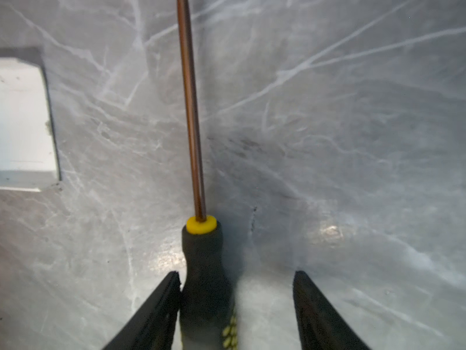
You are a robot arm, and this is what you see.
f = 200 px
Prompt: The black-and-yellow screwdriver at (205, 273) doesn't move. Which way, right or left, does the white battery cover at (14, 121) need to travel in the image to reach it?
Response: right

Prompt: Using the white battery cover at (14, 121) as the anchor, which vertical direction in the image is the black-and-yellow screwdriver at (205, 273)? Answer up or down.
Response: down

